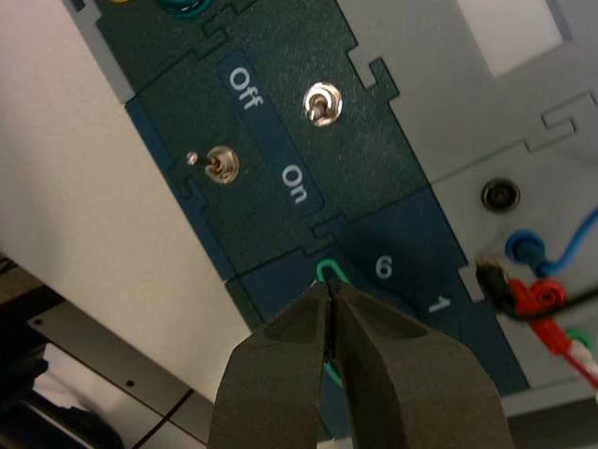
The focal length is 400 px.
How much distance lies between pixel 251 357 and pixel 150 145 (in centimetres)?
14.5

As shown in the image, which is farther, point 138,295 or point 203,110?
point 138,295

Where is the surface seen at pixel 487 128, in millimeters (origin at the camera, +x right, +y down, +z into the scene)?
(71, -36, 149)

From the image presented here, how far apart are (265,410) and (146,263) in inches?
11.07

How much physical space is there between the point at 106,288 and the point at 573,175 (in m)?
0.343

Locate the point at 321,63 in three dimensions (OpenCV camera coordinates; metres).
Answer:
(0.009, -0.065, 0.160)

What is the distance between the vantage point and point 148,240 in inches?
12.54

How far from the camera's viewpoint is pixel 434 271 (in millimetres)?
167

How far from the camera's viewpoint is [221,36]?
0.168 meters

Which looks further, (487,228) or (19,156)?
(19,156)

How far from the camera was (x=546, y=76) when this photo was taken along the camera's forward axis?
13.9cm

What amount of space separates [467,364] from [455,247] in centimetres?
9.5

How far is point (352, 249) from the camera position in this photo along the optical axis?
17.5cm

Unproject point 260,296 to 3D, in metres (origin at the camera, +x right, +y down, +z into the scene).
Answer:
(-0.019, 0.035, 0.195)

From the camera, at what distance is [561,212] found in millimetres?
148

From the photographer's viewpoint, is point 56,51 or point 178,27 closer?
point 178,27

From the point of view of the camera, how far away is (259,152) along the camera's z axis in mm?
177

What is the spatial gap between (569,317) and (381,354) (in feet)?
0.391

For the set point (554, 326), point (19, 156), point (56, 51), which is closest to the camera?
point (554, 326)

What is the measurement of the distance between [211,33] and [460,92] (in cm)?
10.5

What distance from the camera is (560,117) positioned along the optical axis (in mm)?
141

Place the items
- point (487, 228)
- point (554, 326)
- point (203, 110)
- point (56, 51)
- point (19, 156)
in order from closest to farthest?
point (554, 326) → point (487, 228) → point (203, 110) → point (56, 51) → point (19, 156)

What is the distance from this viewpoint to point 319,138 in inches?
6.59
